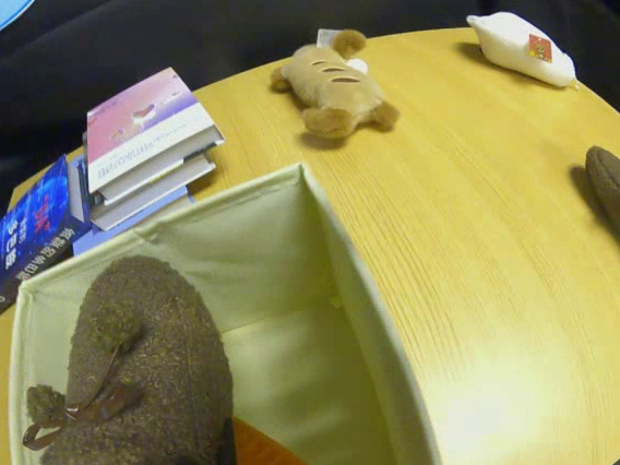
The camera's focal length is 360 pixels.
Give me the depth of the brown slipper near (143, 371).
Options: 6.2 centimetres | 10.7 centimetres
10.7 centimetres
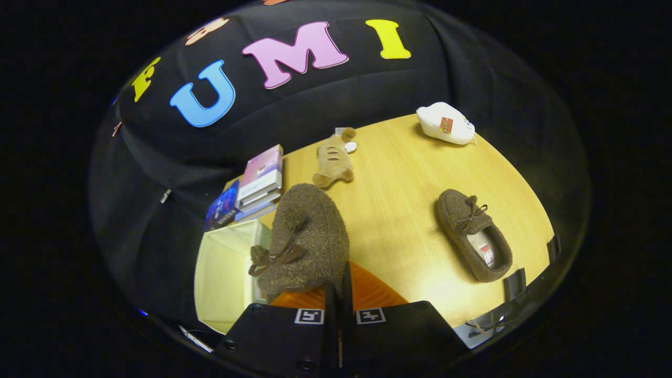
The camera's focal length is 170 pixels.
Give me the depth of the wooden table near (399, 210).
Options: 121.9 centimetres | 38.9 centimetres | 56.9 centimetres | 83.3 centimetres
38.9 centimetres
